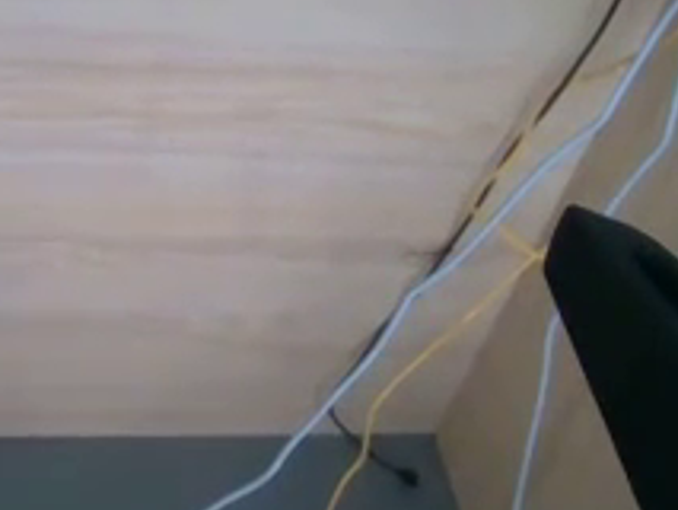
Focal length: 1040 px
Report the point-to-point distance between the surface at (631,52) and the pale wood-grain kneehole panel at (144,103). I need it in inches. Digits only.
17.3

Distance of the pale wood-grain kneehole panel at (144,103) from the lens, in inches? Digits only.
38.0

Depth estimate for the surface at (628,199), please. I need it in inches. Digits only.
43.4

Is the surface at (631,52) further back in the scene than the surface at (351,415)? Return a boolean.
false

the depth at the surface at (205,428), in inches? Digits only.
52.6

